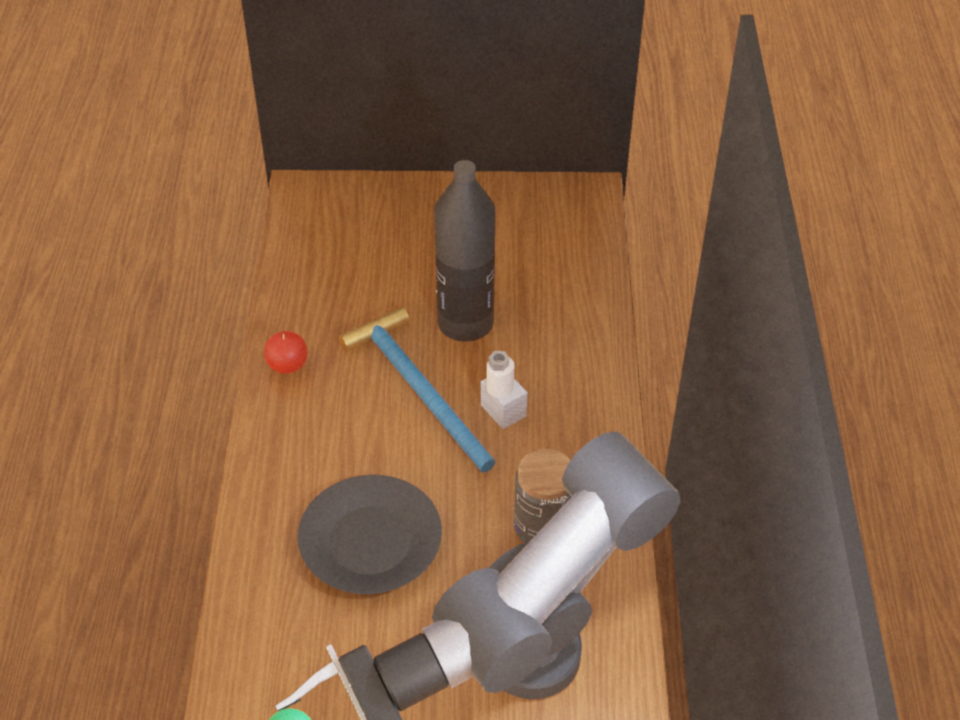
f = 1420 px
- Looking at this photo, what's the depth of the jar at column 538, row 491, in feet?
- 6 feet
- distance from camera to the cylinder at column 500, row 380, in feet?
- 7 feet
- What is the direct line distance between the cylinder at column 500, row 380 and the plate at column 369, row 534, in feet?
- 1 foot
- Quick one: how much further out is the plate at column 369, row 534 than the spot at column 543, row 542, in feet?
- 1 foot
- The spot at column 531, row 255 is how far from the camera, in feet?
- 8 feet
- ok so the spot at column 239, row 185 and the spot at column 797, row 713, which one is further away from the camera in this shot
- The spot at column 239, row 185
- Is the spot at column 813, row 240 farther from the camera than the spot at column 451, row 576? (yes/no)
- Yes
